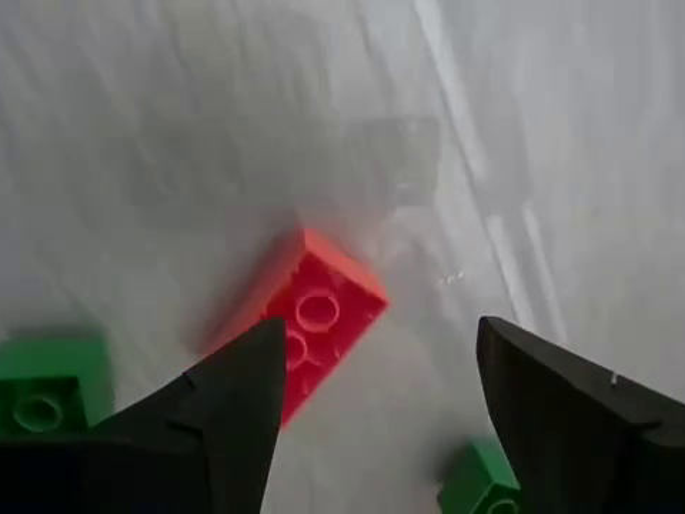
Q: Scanning the image left to right, which of the red block at pixel (307, 319) or the small green block at pixel (37, 383) would the arm reach last? Return JSON.
A: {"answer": "the red block"}
Q: Which way would a fan aimed from the red block at pixel (307, 319) at the small green block at pixel (37, 383) push the air, right or left as seen by the camera? Return JSON.
A: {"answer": "left"}
